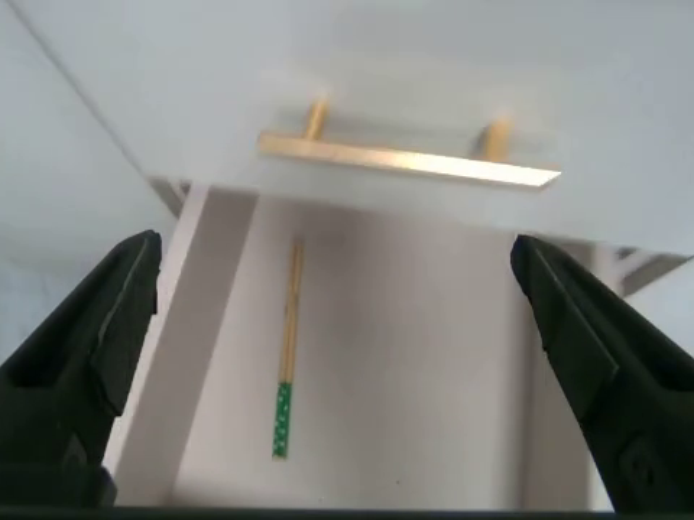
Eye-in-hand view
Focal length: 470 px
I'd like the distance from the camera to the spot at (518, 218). 33.5 centimetres.
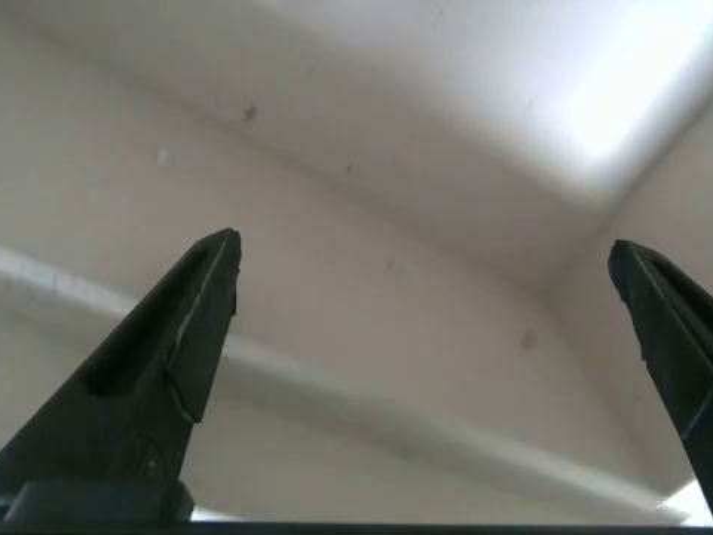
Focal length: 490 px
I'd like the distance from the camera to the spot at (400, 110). 22.9 centimetres.
